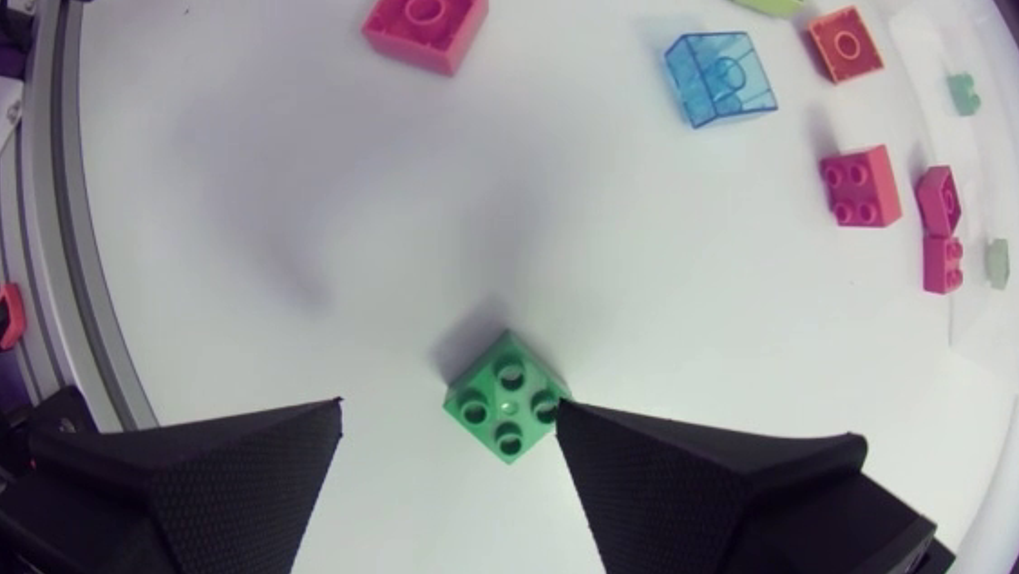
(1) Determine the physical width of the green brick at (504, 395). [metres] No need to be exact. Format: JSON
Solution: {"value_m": 0.03}
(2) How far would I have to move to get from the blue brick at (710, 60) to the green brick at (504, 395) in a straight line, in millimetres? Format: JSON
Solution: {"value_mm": 134}
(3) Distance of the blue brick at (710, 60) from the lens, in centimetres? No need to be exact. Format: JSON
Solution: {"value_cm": 10}
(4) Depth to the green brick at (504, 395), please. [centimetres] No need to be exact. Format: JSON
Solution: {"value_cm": 12}
